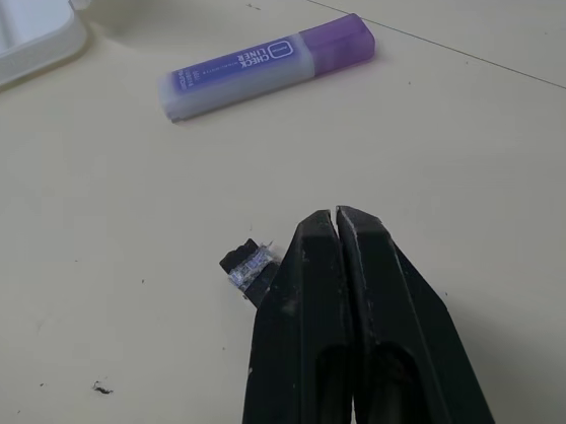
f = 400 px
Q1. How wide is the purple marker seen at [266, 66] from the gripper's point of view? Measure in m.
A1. around 0.025 m

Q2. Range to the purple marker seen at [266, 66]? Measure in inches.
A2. around 8.1 in

